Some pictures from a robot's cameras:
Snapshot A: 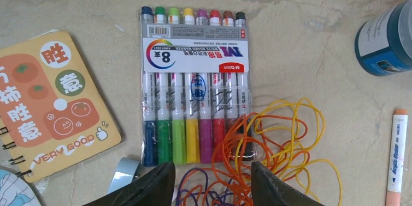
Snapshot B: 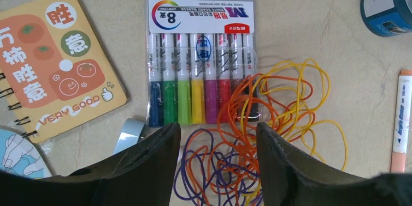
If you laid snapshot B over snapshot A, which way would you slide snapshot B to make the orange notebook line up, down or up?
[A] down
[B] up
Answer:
A
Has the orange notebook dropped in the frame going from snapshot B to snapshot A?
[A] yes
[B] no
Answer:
A
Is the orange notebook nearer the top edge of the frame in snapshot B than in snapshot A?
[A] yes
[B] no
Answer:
A
